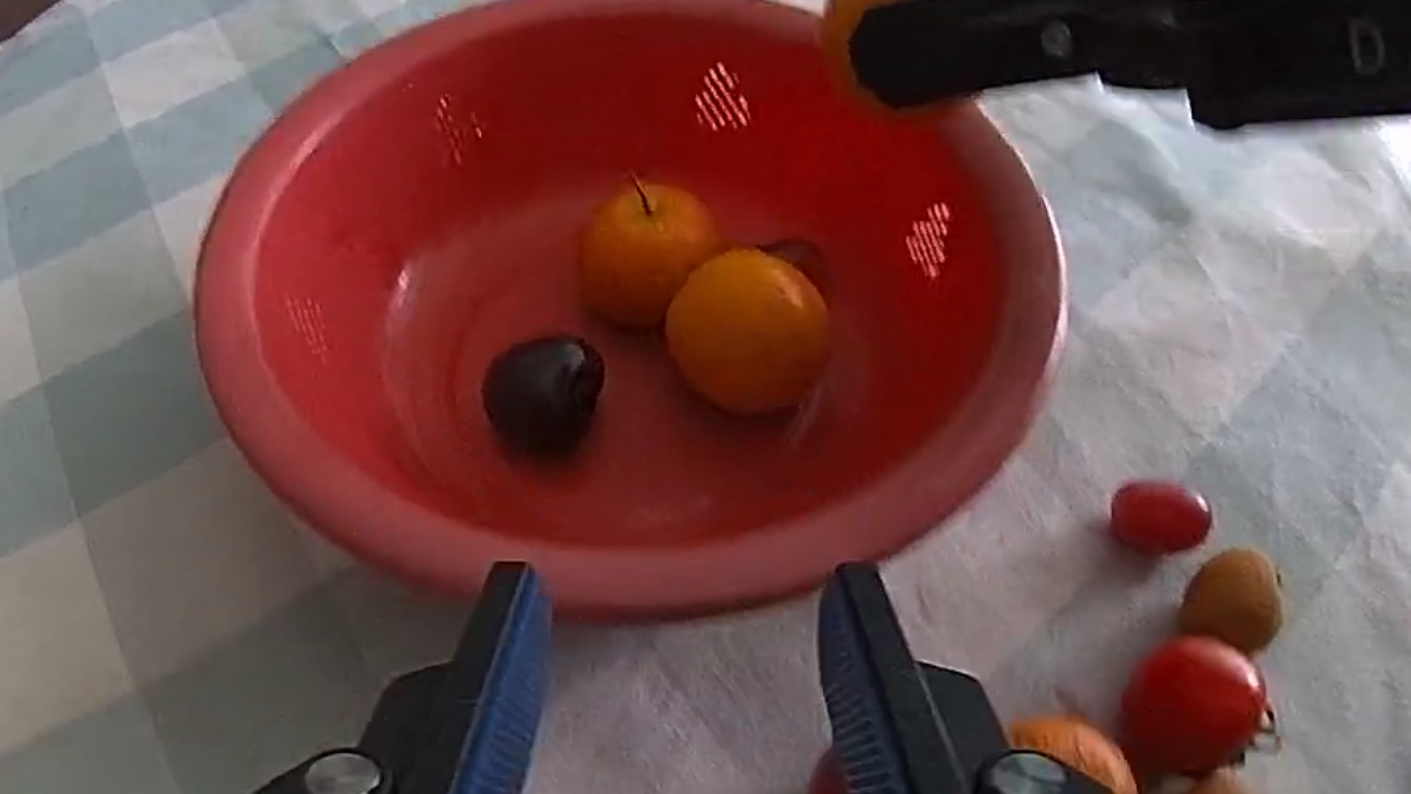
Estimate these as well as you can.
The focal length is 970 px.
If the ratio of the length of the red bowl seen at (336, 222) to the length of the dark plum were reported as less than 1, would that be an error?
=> yes
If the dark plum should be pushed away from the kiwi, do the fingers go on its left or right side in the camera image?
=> right
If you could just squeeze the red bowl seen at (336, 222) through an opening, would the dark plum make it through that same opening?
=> yes
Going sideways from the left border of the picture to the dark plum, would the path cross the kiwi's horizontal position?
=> no
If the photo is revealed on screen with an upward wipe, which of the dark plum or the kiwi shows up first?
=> the kiwi
